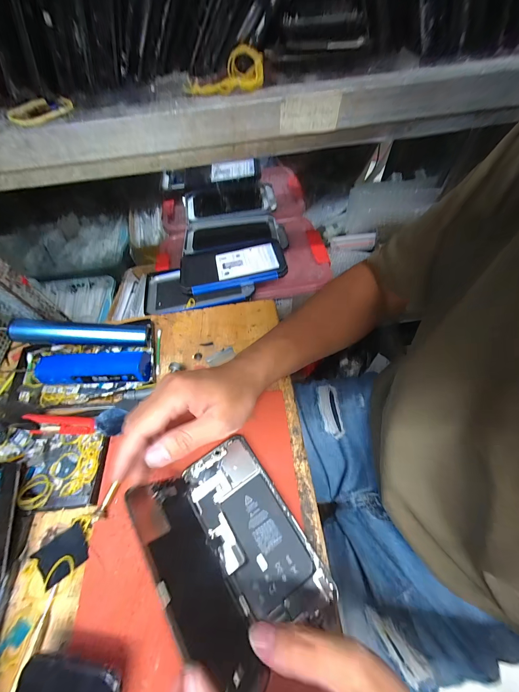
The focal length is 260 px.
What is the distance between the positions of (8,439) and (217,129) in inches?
15.57

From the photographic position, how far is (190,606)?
202 mm

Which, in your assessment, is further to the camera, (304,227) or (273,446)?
(304,227)

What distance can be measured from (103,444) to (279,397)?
8.03 inches

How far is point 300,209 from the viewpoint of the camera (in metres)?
0.54

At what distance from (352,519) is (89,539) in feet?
1.13

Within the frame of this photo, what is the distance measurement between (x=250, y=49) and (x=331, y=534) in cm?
58.3

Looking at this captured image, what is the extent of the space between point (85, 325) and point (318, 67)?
357 mm

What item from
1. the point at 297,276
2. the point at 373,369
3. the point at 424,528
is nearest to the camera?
the point at 424,528

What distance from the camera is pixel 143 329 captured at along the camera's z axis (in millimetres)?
344

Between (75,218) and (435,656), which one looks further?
(75,218)

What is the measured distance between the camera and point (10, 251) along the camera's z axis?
53.8 cm

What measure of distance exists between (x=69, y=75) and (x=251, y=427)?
36.0cm

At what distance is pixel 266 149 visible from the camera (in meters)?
0.23

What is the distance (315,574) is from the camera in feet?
0.72

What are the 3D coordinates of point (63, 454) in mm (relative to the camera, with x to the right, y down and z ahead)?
(-220, 122, 290)

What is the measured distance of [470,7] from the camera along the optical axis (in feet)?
0.68

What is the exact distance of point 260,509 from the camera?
246 mm

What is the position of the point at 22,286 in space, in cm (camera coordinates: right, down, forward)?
(-27.1, -6.8, 29.6)

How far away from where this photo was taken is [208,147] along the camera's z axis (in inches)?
8.77

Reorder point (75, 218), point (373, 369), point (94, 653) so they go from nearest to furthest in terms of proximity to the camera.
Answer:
point (94, 653) < point (75, 218) < point (373, 369)

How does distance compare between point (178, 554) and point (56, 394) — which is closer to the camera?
point (178, 554)

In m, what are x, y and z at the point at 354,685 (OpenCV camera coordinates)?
(0.055, 0.195, 0.148)
